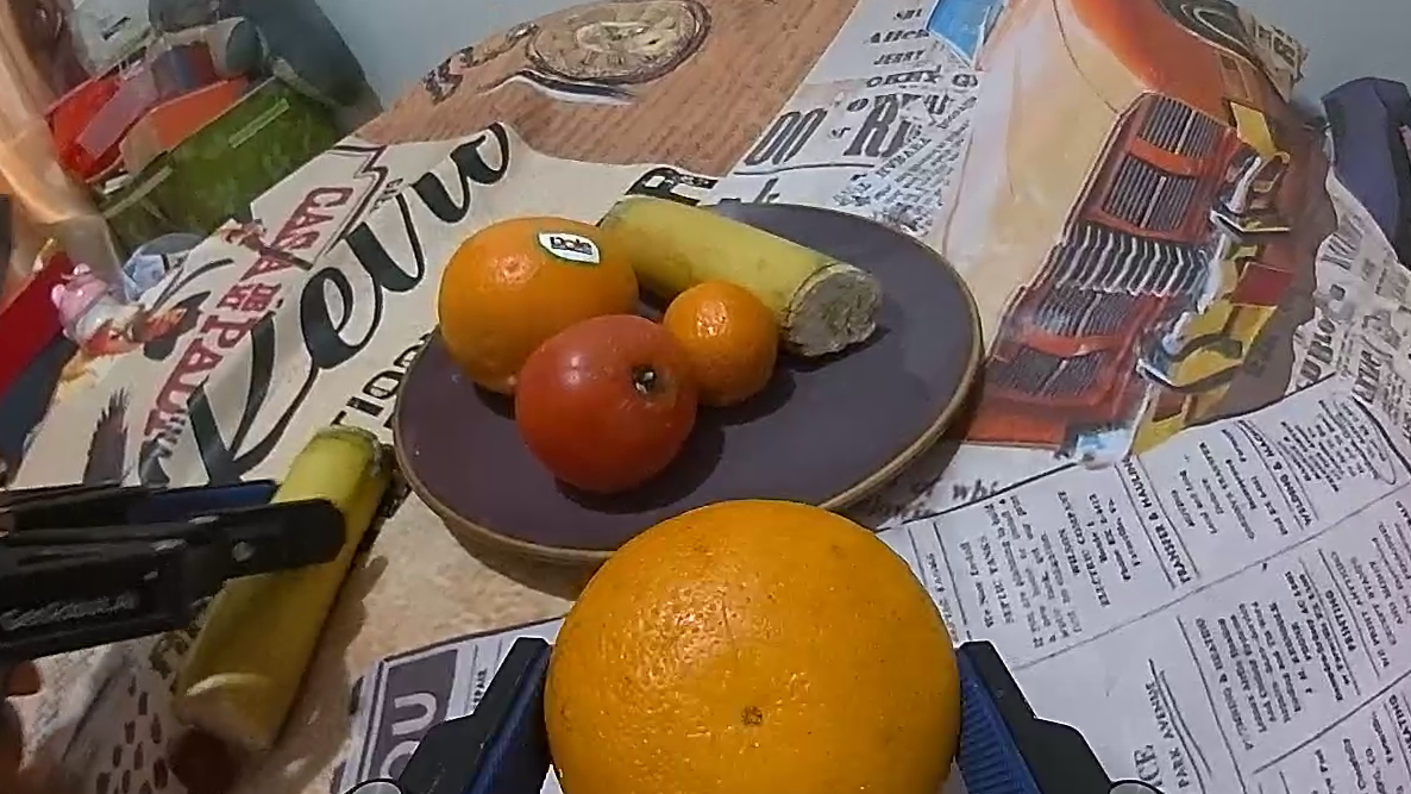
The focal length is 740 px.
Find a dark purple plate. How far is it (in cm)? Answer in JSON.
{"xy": [878, 402], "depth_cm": 20.8}
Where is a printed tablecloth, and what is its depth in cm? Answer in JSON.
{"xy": [1306, 593], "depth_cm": 14.5}
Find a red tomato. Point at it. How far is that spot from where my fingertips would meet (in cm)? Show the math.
Where the fingertips would meet: pixel (754, 679), depth ~ 12.9 cm
Red tomato: pixel (607, 405), depth ~ 17.8 cm
Ahead = object depth - fingertip depth = 17.8 - 12.9 = 4.9 cm
Right of the fingertips ~ -3.6 cm
Down from the fingertips ~ -5.4 cm
Distance = sqrt(ahead**2 + right**2 + down**2) = sqrt(4.9**2 + (-3.6)**2 + (-5.4)**2) = 8.1 cm
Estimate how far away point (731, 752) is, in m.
0.09
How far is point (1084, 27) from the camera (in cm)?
34.1
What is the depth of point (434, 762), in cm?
8.1
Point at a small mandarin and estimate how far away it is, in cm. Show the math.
Location: (723, 339)
Opposite edges: (699, 284), (757, 393)
Apparent size = sqrt((757 - 699)**2 + (393 - 284)**2) = 123 px
True size ~ 3.6 cm
Distance = focal length * true size / apparent size = 740 * 3.6 / 123 = 21.7 cm
